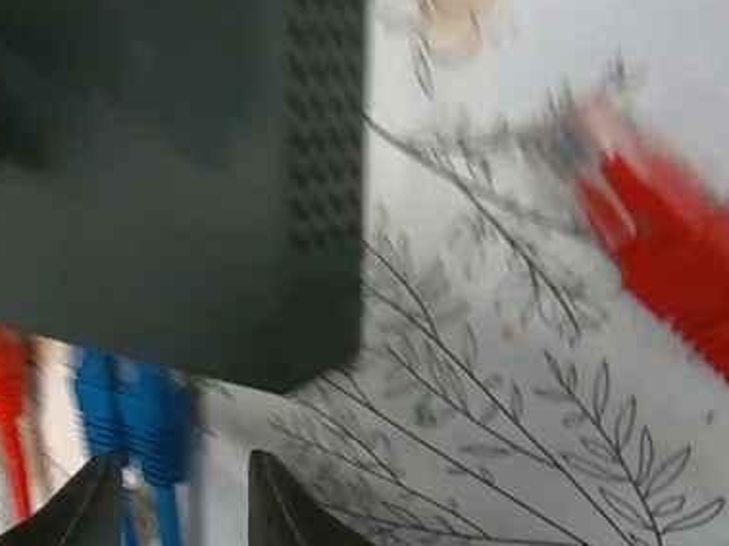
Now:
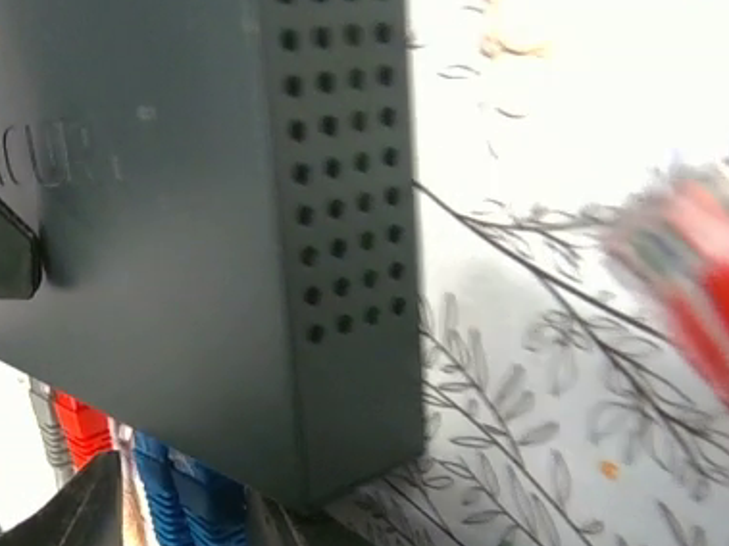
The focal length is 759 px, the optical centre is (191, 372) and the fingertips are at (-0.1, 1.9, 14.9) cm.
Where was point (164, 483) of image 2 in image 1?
[107, 406]
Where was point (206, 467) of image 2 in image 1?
[161, 377]
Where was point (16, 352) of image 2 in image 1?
out of view
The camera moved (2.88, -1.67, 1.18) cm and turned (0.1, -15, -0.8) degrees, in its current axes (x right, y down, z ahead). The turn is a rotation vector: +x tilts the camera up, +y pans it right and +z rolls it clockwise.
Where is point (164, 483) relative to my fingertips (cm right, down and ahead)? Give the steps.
Match in image 1: (107, 406)
Lens distortion: small
With the camera's turn undone = (107, 406) rotated by (-0.1, 15, 0.8) degrees = (306, 408)
Parallax in x = 306 - 164 = 142 px
Pixels from centre = 306 - 191 = 115 px
Depth = (focal length * move right - pixels from centre * move ahead) / parallax = (759 * 2.88 - 115 * 1.18) / 142 = (2185.92 - 135.7) / 142 = 2050.22 / 142 = 14.4 cm
Right of the camera = (x - centre x) * depth / focal length = (164 - 191) * 14.4 / 759 = -0.5 cm
Down from the camera = (y - centre y) * depth / focal length = (483 - 372) * 14.4 / 759 = 2.1 cm
From the fingertips = (right, down, depth) - fingertips = (-0.5, 2.1, 14.4) - (-0.1, 1.9, 14.9) = (-0.4, 0.2, -0.5) cm
Between the fingers? yes
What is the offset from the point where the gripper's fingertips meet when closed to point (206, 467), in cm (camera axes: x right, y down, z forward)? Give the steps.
Match in image 1: (161, 377)
Lens distortion: small
With the camera's turn undone = (161, 377) rotated by (-0.1, 15, 0.8) degrees = (362, 379)
Parallax in x = 362 - 206 = 156 px
Pixels from centre = 362 - 191 = 171 px
Depth = (focal length * move right - pixels from centre * move ahead) / parallax = (759 * 2.88 - 171 * 1.18) / 156 = (2185.92 - 201.78) / 156 = 1984.14 / 156 = 12.7 cm
Right of the camera = (x - centre x) * depth / focal length = (206 - 191) * 12.7 / 759 = 0.3 cm
Down from the camera = (y - centre y) * depth / focal length = (467 - 372) * 12.7 / 759 = 1.6 cm
From the fingertips = (right, down, depth) - fingertips = (0.3, 1.6, 12.7) - (-0.1, 1.9, 14.9) = (0.4, -0.3, -2.2) cm
Between the fingers? no
